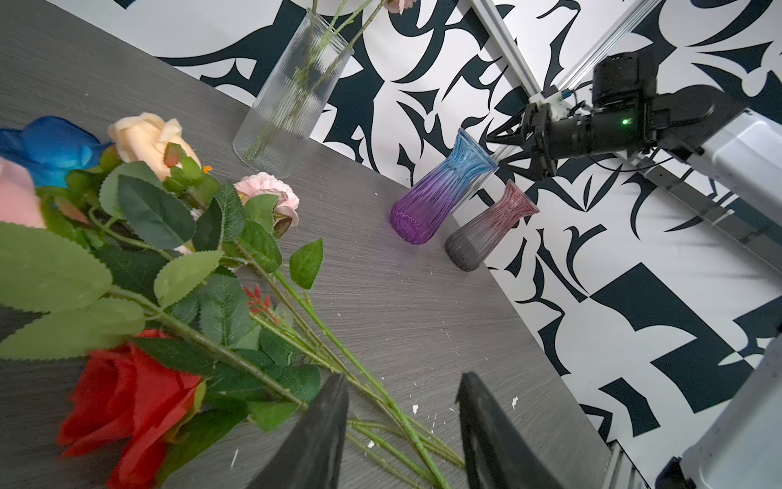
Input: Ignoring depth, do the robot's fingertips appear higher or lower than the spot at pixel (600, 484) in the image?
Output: In the image, the robot's fingertips appear higher than the spot at pixel (600, 484).
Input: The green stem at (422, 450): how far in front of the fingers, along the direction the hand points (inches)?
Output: Around 3in to go.
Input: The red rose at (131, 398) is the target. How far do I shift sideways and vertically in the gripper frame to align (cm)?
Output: In the end effector's frame, pointing the fingers straight at the red rose at (131, 398) calls for a shift of 13cm left and 4cm down.
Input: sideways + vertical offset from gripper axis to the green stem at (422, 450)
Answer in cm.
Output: It's 2cm right and 20cm down in the gripper's frame.
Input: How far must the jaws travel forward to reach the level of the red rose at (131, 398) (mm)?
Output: 24mm or so.
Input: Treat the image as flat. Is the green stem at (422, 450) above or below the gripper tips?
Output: The green stem at (422, 450) appears below the gripper tips in the image.
